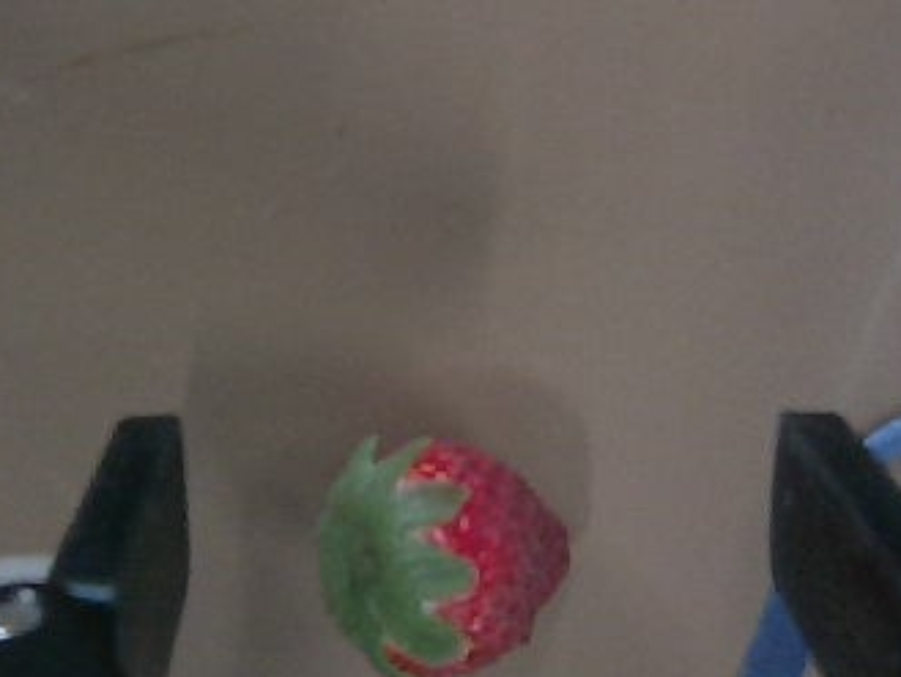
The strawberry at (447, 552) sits 10 mm from the gripper's fingertips.
